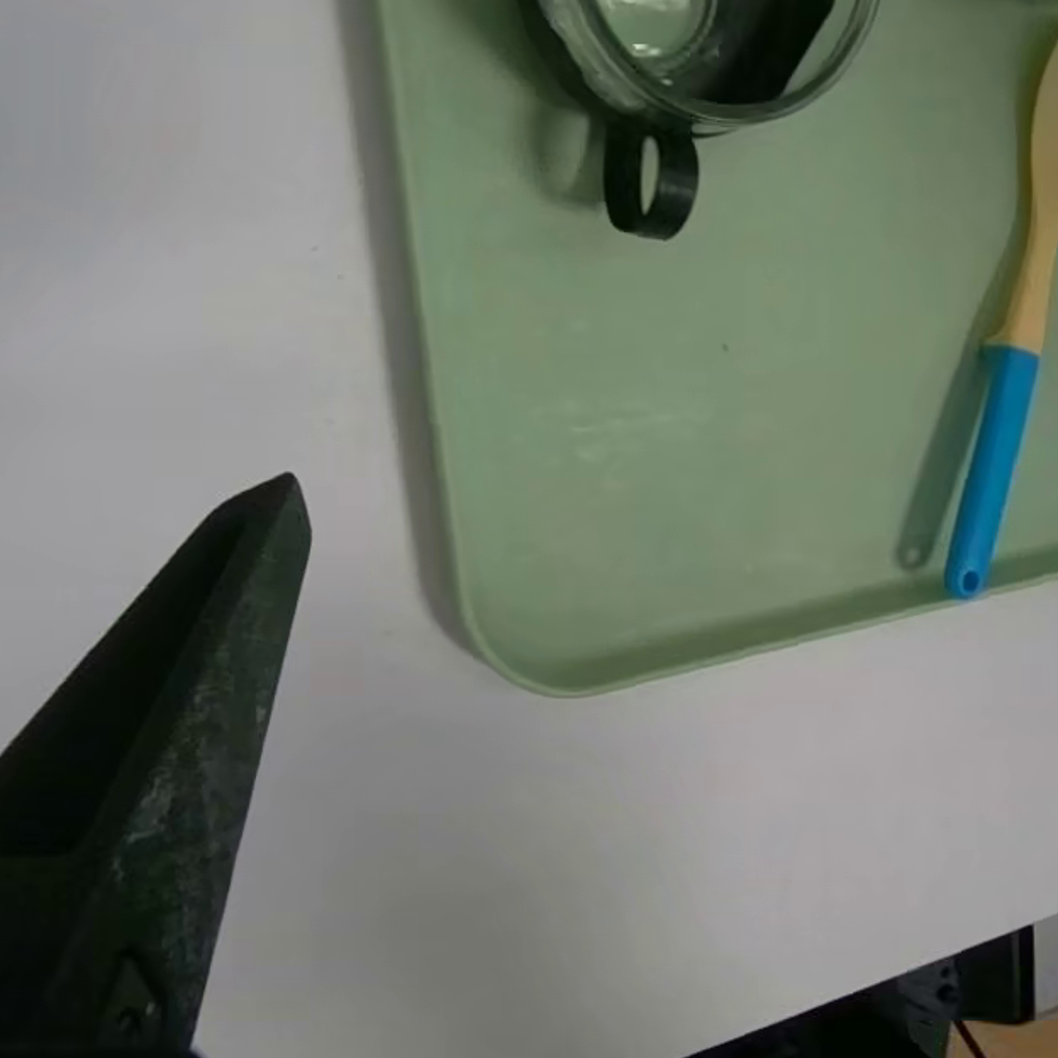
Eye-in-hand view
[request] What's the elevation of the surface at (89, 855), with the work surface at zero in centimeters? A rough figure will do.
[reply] It's 20 centimetres up.
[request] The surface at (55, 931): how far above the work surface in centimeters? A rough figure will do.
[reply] It's 21 centimetres up.
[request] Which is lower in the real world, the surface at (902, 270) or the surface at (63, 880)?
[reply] The surface at (902, 270) is lower.
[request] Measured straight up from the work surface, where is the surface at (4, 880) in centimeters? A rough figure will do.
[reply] It's 20 centimetres up.
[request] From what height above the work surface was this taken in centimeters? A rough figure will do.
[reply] The camera is at 28 centimetres.
